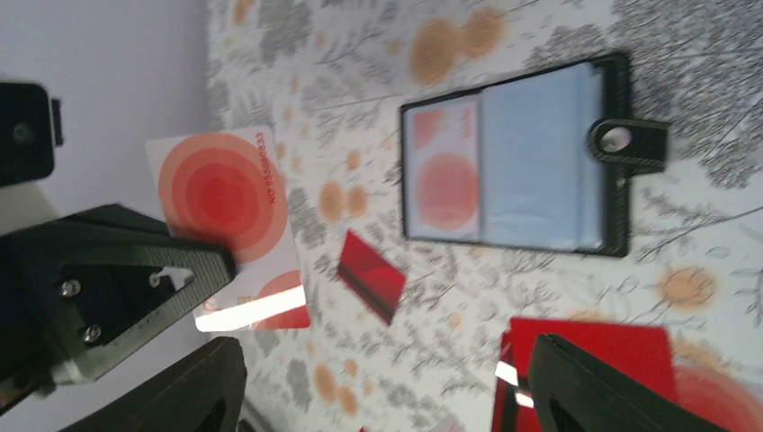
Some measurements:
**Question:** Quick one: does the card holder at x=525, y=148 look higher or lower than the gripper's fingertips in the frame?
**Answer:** Higher.

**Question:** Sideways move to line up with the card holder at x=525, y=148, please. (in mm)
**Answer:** Right: 76 millimeters.

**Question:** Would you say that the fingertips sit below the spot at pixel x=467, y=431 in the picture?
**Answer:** No.

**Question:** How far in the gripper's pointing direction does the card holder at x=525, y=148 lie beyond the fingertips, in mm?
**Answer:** 148 millimeters.

